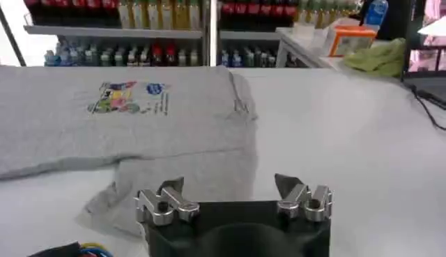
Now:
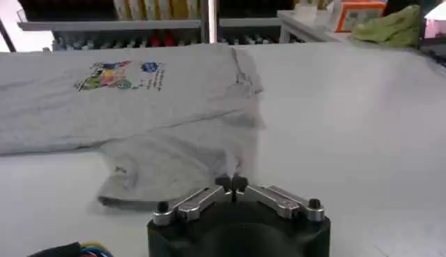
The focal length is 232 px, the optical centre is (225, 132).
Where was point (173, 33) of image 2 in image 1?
[174, 41]
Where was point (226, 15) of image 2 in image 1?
[226, 27]
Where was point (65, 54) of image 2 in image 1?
[74, 72]
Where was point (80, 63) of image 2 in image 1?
[90, 83]
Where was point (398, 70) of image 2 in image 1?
[382, 103]
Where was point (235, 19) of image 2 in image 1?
[236, 32]
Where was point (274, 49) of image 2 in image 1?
[271, 74]
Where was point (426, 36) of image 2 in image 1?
[409, 70]
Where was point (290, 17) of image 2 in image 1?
[288, 36]
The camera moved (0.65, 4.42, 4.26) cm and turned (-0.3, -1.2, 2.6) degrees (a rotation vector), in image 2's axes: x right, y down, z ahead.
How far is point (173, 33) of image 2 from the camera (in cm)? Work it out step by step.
Match in image 1: (174, 41)
Lens distortion: small
Corrected for the turn = (174, 41) rotated by (0.3, 1.2, -2.6) degrees = (175, 42)
Shift in y = 42 − 33 = 9 px, too small to triangulate
Estimated depth ≈ 142.0 cm
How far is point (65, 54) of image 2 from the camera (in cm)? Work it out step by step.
Match in image 1: (74, 72)
Lens distortion: small
Corrected for the turn = (74, 72) rotated by (0.3, 1.2, -2.6) degrees = (78, 78)
Shift in y = 78 − 54 = 24 px
Pixels from centre = 78 − 132 = -54 px
Depth = (focal length × move down − pixels from centre × move ahead) ÷ shift = (232 × 4.42 − (-54) × 4.26) ÷ 24 = (1025.44 − (-230.04)) ÷ 24 = 1255.48 ÷ 24 = 52.3 cm
